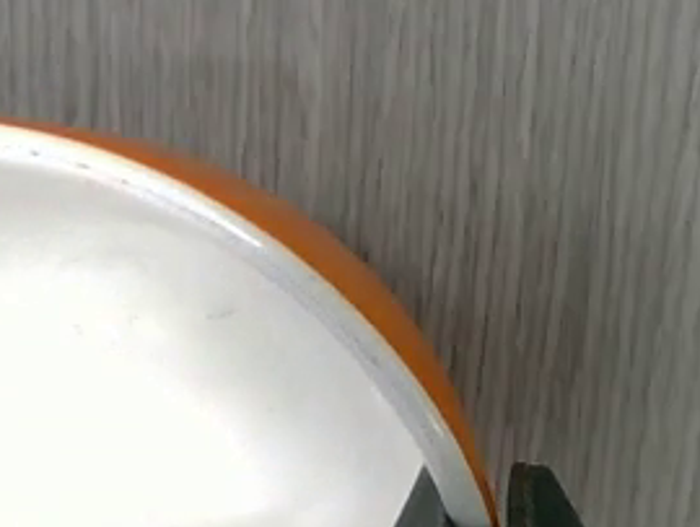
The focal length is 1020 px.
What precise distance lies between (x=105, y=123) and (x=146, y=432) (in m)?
0.056

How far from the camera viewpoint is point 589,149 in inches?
6.41

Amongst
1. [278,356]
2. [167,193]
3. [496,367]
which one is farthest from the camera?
[496,367]

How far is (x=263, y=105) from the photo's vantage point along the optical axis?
178mm

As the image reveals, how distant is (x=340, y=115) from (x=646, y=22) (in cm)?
5.2

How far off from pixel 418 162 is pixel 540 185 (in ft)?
0.068

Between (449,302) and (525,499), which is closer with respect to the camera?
(525,499)

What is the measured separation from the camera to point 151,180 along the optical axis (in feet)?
0.378

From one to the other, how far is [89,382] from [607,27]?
0.319 ft

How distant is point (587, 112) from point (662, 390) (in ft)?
0.156

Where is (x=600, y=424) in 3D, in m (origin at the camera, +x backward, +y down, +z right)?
(-0.169, 0.027, 0.043)

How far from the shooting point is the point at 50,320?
0.518 feet

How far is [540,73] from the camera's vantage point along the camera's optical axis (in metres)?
0.164

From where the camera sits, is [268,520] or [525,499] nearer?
[525,499]

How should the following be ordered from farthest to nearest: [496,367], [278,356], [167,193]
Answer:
[496,367]
[278,356]
[167,193]

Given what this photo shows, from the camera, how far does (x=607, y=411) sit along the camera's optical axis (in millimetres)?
168

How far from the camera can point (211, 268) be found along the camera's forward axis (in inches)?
5.87

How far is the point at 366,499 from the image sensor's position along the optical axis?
15.3 centimetres

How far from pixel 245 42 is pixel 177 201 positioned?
0.229ft

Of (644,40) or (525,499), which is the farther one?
(644,40)

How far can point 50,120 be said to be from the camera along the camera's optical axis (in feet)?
0.624

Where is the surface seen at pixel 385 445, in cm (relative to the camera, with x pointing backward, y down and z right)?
(-14.9, 2.7, 0.5)

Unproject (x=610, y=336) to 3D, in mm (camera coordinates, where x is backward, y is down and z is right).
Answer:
(-166, 12, 44)
